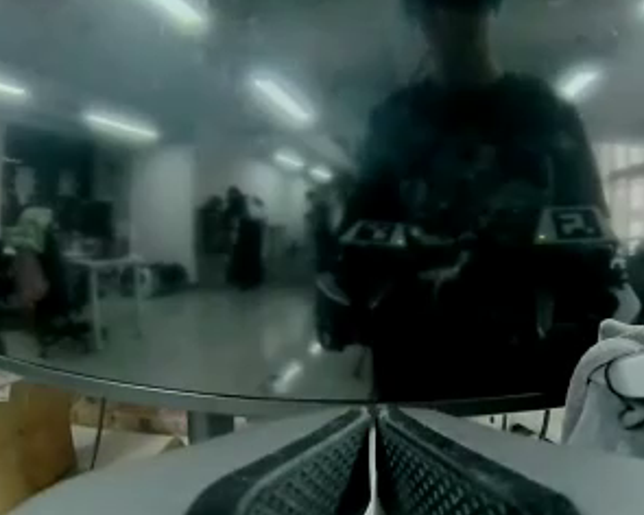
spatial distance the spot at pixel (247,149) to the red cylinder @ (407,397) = No red cylinder in view
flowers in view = NO
viewer distance to the spot at pixel (232,444) = 8 centimetres
sensor-to-TV screen @ (330,88) distance = 22 centimetres
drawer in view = NO
